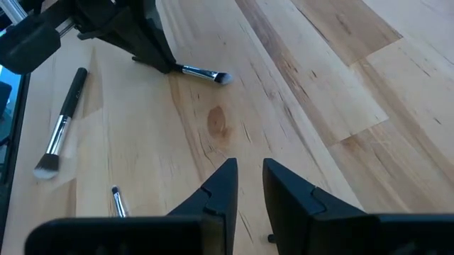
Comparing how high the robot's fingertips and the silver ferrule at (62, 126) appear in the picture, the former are lower.
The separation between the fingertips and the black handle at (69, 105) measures 26.0 cm.
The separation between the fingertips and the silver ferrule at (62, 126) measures 25.3 cm.
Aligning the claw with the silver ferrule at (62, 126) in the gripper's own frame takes 20.4 cm to the left and 3.4 cm down.
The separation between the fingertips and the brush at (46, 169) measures 23.5 cm.
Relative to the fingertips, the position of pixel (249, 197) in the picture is lower.
